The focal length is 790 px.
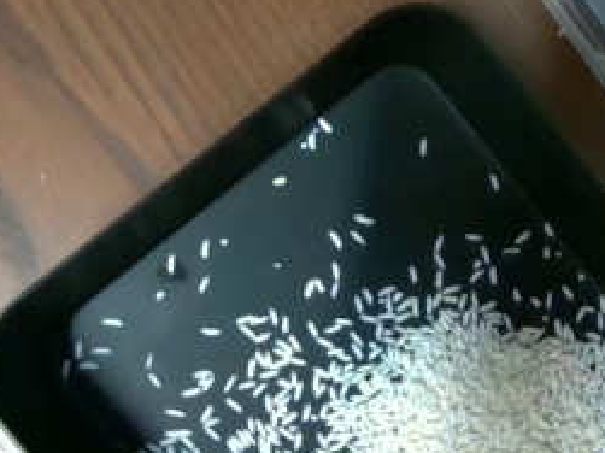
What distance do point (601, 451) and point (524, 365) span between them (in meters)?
0.044

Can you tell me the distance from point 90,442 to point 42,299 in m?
0.052

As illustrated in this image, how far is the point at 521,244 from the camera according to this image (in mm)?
282

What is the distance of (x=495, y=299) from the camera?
281 millimetres

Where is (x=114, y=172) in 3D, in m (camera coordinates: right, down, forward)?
(-0.065, -0.019, 0.281)

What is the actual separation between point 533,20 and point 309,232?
0.116 meters

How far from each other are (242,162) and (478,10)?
0.105 meters

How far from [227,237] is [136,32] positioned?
0.261 ft

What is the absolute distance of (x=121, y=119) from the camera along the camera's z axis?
0.282 metres

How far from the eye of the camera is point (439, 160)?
282mm

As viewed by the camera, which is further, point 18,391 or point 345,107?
point 345,107

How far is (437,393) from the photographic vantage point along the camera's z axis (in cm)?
27.9

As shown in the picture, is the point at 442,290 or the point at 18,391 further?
the point at 442,290

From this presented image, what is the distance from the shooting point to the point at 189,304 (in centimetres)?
27.7

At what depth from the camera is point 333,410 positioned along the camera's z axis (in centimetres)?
27.7

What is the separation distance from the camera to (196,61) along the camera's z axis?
28.4cm

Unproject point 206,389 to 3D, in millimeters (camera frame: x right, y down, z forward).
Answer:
(-33, 57, 276)

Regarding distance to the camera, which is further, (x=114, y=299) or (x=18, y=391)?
(x=114, y=299)

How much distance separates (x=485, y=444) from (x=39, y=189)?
0.182 meters

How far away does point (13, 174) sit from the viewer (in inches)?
11.00

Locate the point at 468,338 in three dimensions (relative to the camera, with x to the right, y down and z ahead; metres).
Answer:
(0.061, 0.041, 0.280)
